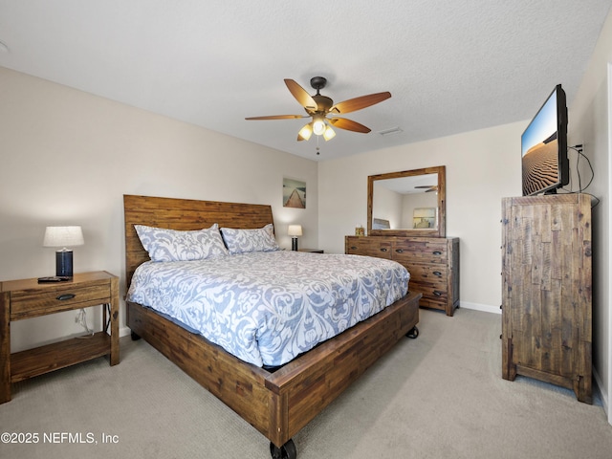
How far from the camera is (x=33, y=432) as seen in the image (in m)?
1.60

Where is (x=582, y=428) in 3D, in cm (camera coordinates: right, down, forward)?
(161, 116, 159)

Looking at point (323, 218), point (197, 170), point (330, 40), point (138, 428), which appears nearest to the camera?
point (138, 428)

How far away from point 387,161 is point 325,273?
3.27 m

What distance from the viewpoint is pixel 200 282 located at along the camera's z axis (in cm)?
197

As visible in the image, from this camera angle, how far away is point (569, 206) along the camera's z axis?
187 cm

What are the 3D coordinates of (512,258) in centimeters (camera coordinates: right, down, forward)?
(156, 22, 207)

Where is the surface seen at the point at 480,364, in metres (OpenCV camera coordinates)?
(1.49, 1.16, 2.34)

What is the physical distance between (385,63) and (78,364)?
367 cm

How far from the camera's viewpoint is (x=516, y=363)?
2078 millimetres

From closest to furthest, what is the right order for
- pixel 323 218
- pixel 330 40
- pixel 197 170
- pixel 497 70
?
1. pixel 330 40
2. pixel 497 70
3. pixel 197 170
4. pixel 323 218

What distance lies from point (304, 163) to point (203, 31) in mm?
3607

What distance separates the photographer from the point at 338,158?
214 inches

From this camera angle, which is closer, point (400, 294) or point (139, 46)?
point (139, 46)

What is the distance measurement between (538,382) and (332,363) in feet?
5.52

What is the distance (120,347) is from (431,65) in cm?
387

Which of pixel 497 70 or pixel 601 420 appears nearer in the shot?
pixel 601 420

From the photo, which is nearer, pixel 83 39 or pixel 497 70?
pixel 83 39

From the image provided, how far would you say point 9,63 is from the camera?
2.30 m

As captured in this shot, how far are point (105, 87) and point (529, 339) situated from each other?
4.29 m

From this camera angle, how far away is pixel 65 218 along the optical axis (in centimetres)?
266

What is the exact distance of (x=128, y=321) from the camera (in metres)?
2.91

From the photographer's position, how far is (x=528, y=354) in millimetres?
2035
